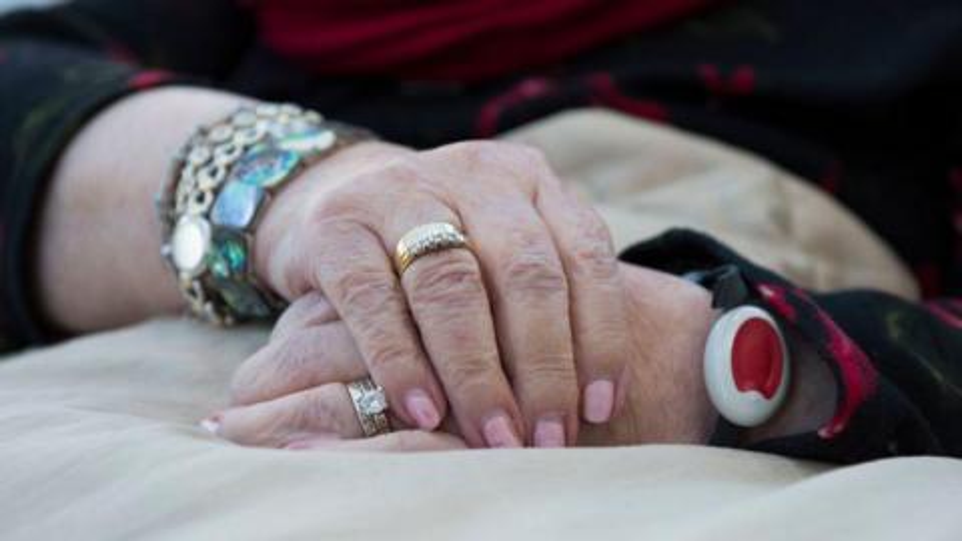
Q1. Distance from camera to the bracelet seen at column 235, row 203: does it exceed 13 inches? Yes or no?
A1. yes

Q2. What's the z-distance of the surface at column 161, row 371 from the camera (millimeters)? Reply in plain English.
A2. From the viewpoint of this photo, the surface at column 161, row 371 is 564 millimeters away.

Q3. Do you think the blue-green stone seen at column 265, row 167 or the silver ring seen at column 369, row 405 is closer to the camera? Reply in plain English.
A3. In the comparison between the blue-green stone seen at column 265, row 167 and the silver ring seen at column 369, row 405, the closer to the camera is the silver ring.

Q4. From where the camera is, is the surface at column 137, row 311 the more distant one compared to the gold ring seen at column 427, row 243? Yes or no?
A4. yes

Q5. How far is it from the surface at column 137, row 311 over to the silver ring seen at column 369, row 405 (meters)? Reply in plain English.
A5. The segment joining the surface at column 137, row 311 and the silver ring seen at column 369, row 405 has a length of 0.183 meters.

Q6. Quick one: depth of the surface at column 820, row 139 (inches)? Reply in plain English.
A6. The estimated depth of the surface at column 820, row 139 from the camera is 30.0 inches.

